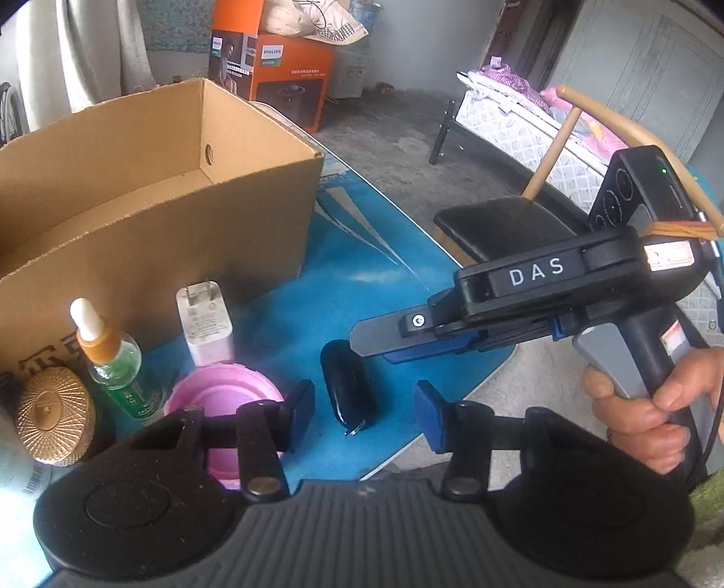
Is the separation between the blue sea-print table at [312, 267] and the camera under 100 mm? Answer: no
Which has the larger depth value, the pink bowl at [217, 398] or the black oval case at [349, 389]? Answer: the black oval case
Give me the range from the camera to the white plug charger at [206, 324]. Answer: 170 mm
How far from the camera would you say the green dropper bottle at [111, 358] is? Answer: 125 mm
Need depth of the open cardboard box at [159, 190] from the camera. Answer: 297 mm
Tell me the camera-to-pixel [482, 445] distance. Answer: 75 mm
